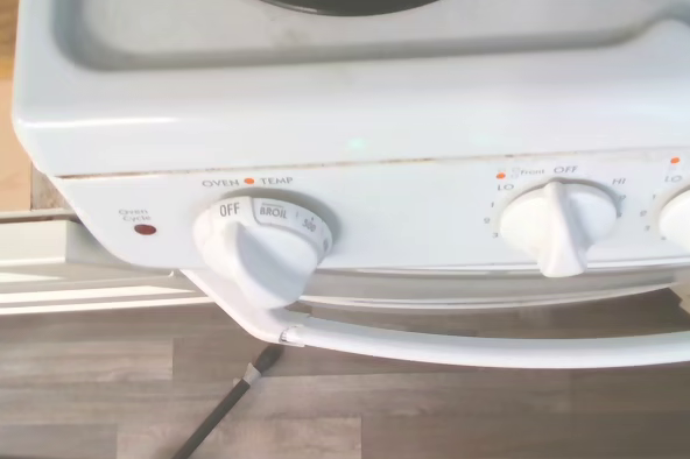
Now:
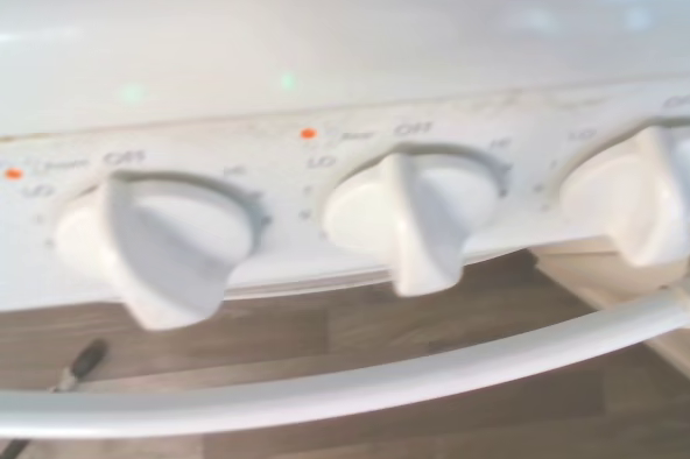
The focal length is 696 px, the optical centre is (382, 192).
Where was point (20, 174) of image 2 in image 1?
[504, 176]
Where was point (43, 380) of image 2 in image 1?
[229, 372]
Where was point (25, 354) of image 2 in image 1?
[215, 349]
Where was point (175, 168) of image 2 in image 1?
[587, 177]
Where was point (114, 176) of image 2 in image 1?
[555, 180]
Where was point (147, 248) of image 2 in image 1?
[570, 223]
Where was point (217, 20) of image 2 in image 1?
[656, 95]
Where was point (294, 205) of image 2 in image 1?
[640, 205]
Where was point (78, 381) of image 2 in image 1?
[260, 375]
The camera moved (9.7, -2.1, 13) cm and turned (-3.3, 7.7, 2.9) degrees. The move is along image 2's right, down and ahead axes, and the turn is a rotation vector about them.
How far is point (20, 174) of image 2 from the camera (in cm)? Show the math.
In image 1: (504, 176)
Lens distortion: small
Corrected for the turn = (504, 176) rotated by (3.3, -7.7, -2.9) degrees = (408, 133)
Disparity in x = 408 − 20 = 388 px
Pixels from centre = 408 − 382 = 26 px
Depth = (focal length × move right − pixels from centre × move ahead) / disparity = (696 × 9.7 − 26 × 13) / 388 = (6751.2 − 338) / 388 = 6413.2 / 388 = 16.5 cm
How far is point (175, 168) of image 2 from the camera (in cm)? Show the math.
In image 1: (587, 177)
Lens distortion: small
Corrected for the turn = (587, 177) rotated by (3.3, -7.7, -2.9) degrees = (487, 130)
Disparity in x = 487 − 175 = 312 px
Pixels from centre = 487 − 382 = 105 px
Depth = (focal length × move right − pixels from centre × move ahead) / disparity = (696 × 9.7 − 105 × 13) / 312 = (6751.2 − 1365) / 312 = 5386.2 / 312 = 17.3 cm
